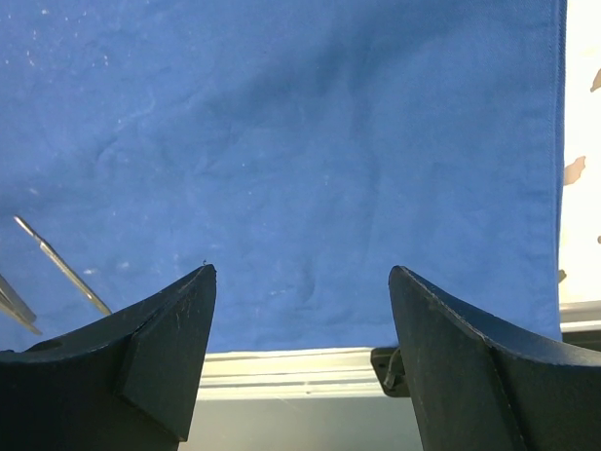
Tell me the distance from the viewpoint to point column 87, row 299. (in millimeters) 393mm.
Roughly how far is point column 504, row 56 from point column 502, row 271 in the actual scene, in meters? approx 0.144m
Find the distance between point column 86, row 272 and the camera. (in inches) It's about 14.3in away.
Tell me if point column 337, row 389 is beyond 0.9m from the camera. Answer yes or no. No.
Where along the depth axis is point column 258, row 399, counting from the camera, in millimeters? Depth: 453mm.
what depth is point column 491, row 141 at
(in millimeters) Around 214mm.
